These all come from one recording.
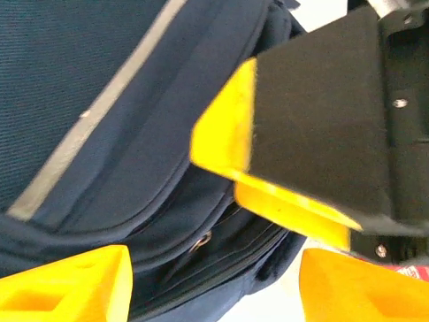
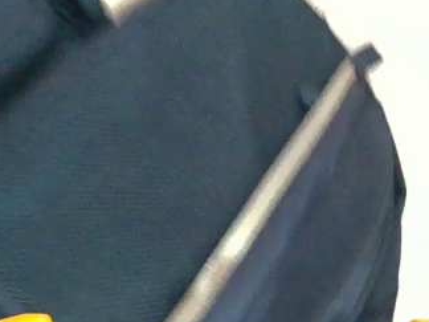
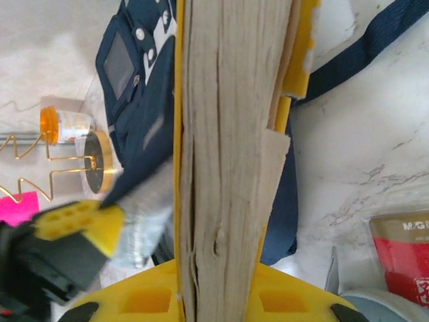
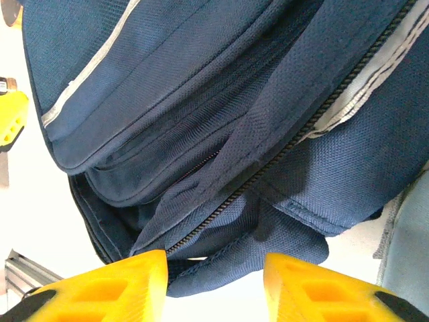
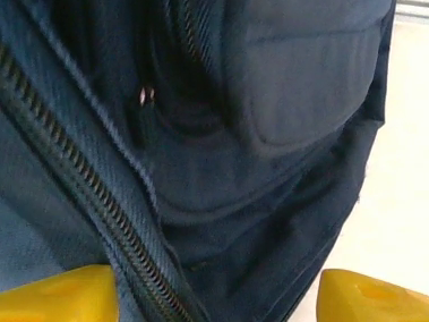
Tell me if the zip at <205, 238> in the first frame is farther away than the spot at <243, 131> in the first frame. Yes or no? yes
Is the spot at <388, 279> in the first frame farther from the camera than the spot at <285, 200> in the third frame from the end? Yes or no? no
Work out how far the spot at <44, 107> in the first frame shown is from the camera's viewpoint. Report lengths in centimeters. around 17.4 cm
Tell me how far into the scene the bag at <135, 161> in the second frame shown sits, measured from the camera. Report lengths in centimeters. around 21.9 cm
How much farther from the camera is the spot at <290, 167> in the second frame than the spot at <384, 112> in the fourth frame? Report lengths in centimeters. 17.0 cm
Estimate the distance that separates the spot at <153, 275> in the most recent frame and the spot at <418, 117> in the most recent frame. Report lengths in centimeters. around 71.6 cm
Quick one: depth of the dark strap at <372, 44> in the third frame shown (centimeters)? around 22.1 cm
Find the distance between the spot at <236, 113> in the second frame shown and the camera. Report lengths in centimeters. around 25.8 cm
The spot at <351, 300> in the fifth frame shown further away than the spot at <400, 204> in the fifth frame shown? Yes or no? no
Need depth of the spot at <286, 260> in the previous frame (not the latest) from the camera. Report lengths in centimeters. around 8.2 cm
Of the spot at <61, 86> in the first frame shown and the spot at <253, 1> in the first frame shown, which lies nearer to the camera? the spot at <61, 86> in the first frame shown
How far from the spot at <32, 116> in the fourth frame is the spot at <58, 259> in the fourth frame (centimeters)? around 25.5 cm
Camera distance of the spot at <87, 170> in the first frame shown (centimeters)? around 16.9 cm
